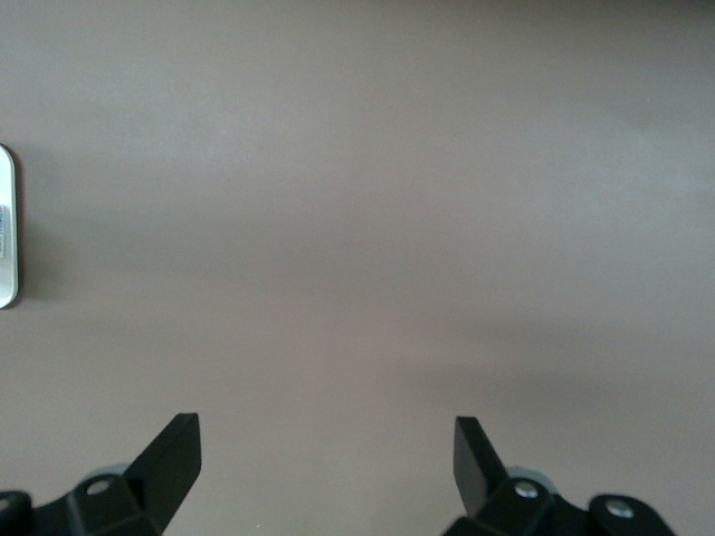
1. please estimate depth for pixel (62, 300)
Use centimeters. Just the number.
57.9
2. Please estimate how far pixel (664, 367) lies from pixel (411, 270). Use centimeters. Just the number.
37.4
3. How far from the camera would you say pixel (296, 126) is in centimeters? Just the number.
54.1
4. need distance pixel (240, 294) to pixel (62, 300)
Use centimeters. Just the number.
24.4
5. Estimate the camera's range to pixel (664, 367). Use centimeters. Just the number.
58.7
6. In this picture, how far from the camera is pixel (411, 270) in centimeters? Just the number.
56.8
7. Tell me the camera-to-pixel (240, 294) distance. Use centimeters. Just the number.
57.5
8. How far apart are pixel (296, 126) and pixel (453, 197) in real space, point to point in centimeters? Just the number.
21.7
